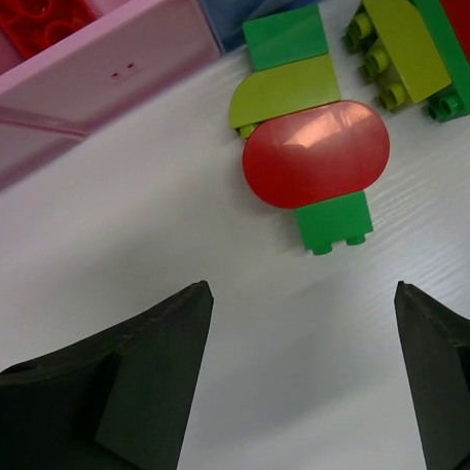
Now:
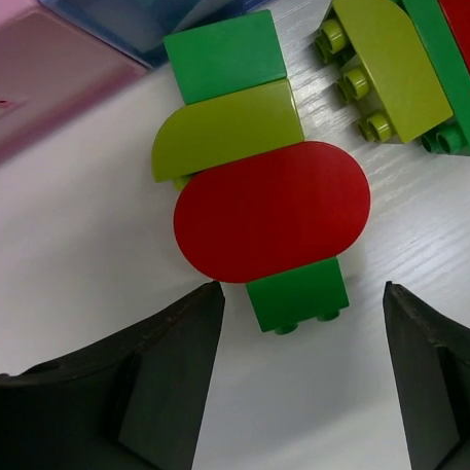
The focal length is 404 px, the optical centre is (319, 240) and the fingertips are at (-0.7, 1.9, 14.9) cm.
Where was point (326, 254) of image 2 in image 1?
[356, 187]
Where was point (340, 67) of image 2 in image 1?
[365, 53]
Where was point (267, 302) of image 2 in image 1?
[311, 225]
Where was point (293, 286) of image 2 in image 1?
[331, 212]
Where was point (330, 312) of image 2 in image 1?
[357, 235]
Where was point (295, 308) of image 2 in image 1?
[331, 231]
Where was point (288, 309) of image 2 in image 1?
[326, 231]
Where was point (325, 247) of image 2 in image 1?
[356, 181]
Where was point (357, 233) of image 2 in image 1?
[380, 171]
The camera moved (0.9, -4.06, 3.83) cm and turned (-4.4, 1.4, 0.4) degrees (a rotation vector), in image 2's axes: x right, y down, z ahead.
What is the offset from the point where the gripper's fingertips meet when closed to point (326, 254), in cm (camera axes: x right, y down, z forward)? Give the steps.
In image 1: (356, 187)
Lens distortion: small
Corrected for the turn = (356, 187) rotated by (4.4, -1.4, -0.4) degrees = (346, 155)
Disparity in y = 155 - 254 = -99 px
Pixels from centre = 155 - 240 = -85 px
Depth = (focal length × move down - pixels from centre × move ahead) / disparity = (404 × (-4.06) - (-85) × 3.83) / (-99) = (-1640.24 - (-325.55)) / (-99) = -1314.69 / (-99) = 13.3 cm
Right of the camera = (x - centre x) × depth / focal length = (326 - 319) × 13.3 / 404 = 0.2 cm
Down from the camera = (y - centre y) × depth / focal length = (254 - 240) × 13.3 / 404 = 0.5 cm
From the fingertips = (right, down, depth) - fingertips = (0.2, 0.5, 13.3) - (-0.7, 1.9, 14.9) = (0.9, -1.4, -1.6) cm
Is that point where the fingertips would close? no
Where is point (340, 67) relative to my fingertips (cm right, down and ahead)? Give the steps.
In image 1: (365, 53)
Lens distortion: small
Corrected for the turn = (365, 53) rotated by (4.4, -1.4, -0.4) degrees = (355, 14)
Disparity in y = 14 - 67 = -53 px
Pixels from centre = 14 - 240 = -226 px
Depth = (focal length × move down - pixels from centre × move ahead) / disparity = (404 × (-4.06) - (-226) × 3.83) / (-53) = (-1640.24 - (-865.58)) / (-53) = -774.66 / (-53) = 14.6 cm
Right of the camera = (x - centre x) × depth / focal length = (340 - 319) × 14.6 / 404 = 0.8 cm
Down from the camera = (y - centre y) × depth / focal length = (67 - 240) × 14.6 / 404 = -6.3 cm
From the fingertips = (right, down, depth) - fingertips = (0.8, -6.3, 14.6) - (-0.7, 1.9, 14.9) = (1.5, -8.2, -0.3) cm
Is that point where the fingertips would close? no
